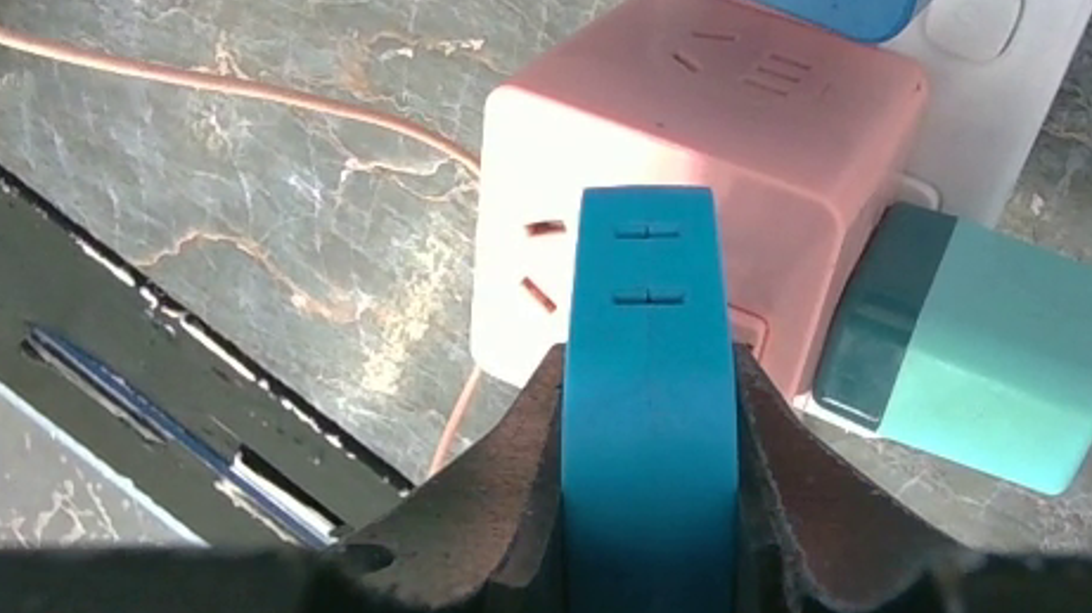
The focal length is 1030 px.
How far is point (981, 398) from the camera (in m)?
0.163
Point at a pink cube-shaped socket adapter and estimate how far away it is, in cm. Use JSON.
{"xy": [709, 93], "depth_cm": 16.3}
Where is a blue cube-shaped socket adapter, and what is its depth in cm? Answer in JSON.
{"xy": [652, 398], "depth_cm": 9.6}
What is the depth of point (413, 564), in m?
0.072
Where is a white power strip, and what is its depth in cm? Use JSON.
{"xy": [993, 34], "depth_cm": 18.1}
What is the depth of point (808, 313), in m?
0.152
